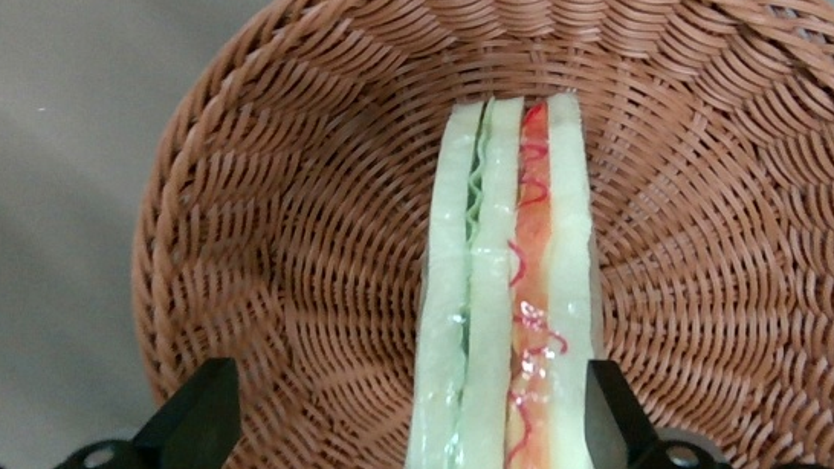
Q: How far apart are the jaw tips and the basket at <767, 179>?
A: 153 millimetres
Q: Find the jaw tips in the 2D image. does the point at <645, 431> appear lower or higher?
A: lower
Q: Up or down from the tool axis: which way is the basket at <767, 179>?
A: up
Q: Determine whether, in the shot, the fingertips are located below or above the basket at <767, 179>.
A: below
